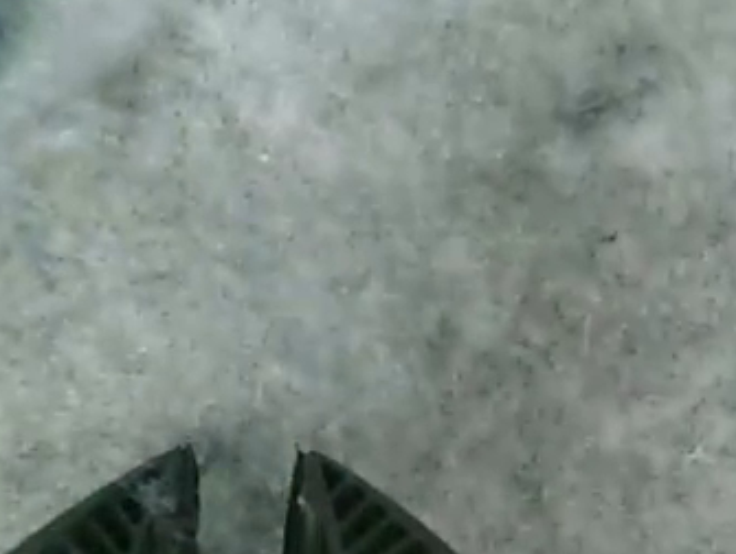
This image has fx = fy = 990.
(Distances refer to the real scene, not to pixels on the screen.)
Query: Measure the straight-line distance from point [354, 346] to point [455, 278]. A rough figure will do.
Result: 2 cm
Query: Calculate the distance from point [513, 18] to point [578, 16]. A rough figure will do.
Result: 1 cm
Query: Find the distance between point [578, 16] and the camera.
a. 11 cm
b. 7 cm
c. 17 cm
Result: c.
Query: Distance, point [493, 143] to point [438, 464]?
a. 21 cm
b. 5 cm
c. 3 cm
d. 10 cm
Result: b.
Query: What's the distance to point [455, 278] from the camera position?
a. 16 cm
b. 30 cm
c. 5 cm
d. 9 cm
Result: a.
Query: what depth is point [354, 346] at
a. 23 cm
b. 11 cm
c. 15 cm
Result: c.
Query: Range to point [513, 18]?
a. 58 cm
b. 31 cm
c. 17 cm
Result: c.
